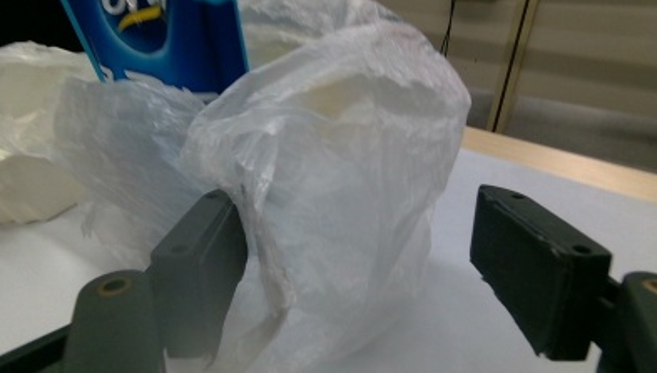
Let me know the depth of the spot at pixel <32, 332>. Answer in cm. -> 26 centimetres
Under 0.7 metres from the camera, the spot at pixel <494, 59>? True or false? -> false
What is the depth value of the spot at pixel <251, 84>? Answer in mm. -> 145 millimetres
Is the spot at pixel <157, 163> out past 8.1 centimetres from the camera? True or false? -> true
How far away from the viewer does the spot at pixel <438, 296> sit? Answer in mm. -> 261 millimetres
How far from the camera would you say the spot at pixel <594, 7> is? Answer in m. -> 1.13 metres
